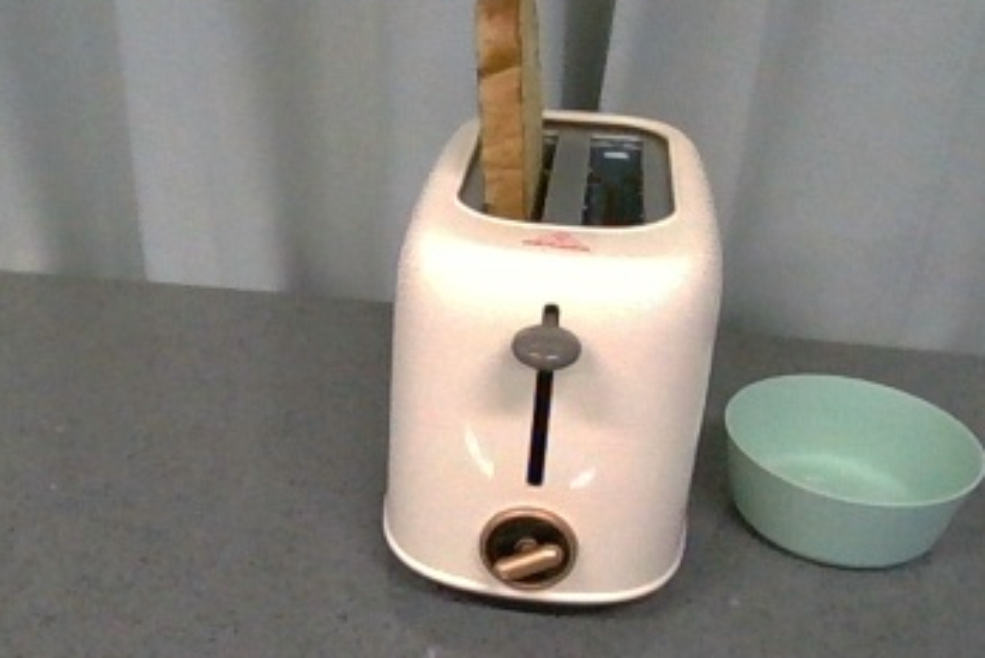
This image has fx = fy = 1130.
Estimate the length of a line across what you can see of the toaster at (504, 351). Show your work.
Real size ≈ 12.1 cm
Edge pixels: (393, 340), (707, 373)
Size in pixels = √((707 - 393)² + (373 - 340)²) = 316 px
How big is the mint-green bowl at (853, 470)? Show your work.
Real size ≈ 11.5 cm
Edge pixels: (729, 471), (983, 471)
Size in pixels = 983 - 729 = 254 px
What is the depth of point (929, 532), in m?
0.508
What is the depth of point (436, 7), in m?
0.652
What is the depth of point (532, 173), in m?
0.474
